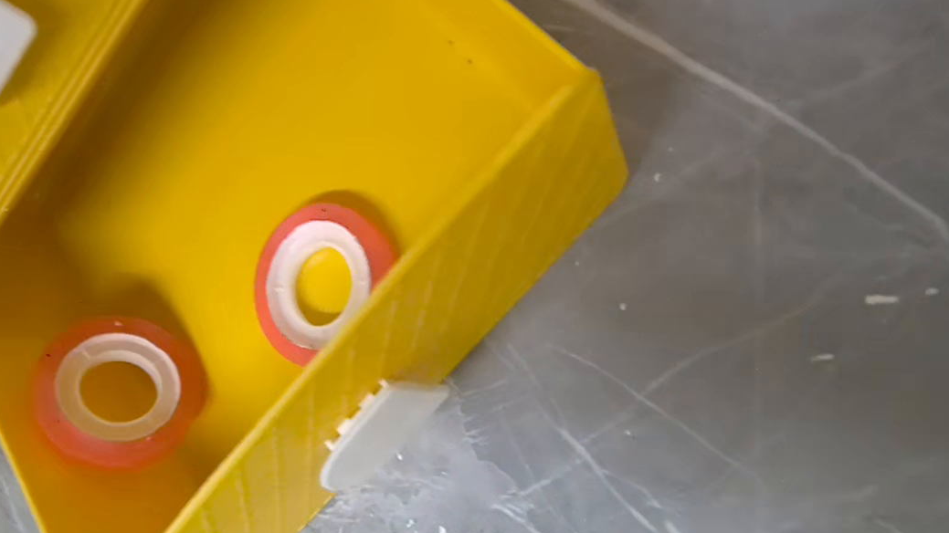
Prompt: How wide must the gripper open to fit around the tape roll at pixel (x=115, y=444)?
Response: about 55 millimeters

Prompt: What is the distance between the camera and the tape roll at pixel (x=115, y=444)?
Response: about 207 millimeters

